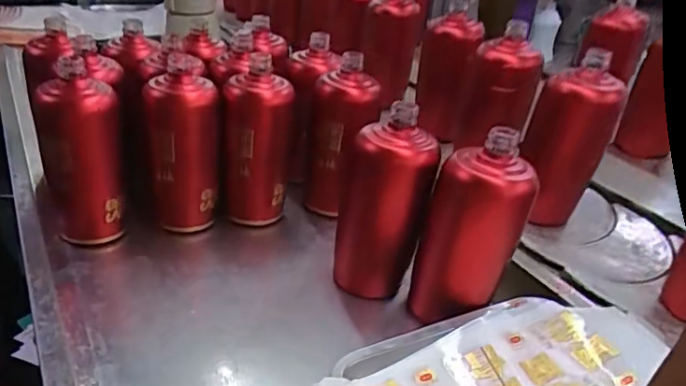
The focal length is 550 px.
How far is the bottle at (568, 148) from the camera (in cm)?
62.6
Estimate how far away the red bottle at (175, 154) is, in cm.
62.0
